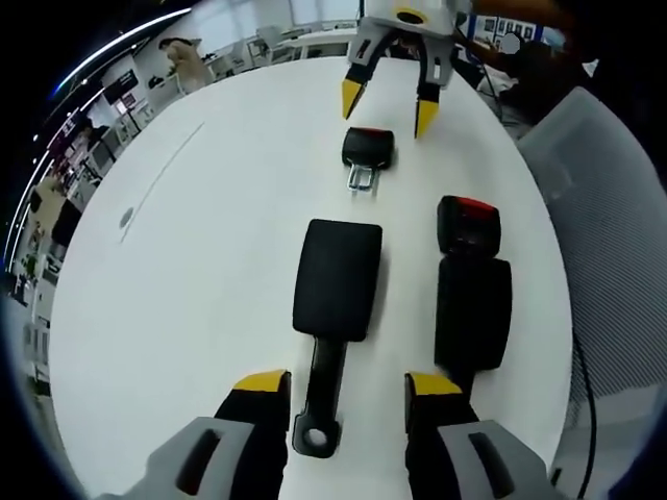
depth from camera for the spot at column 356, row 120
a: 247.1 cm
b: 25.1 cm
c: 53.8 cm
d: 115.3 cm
b
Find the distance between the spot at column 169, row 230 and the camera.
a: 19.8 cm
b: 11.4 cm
a
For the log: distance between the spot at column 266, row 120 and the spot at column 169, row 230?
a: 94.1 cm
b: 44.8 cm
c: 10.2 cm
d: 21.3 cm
d
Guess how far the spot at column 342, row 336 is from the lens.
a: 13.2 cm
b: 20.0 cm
a
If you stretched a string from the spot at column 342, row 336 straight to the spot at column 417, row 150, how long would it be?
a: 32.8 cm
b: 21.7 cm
b
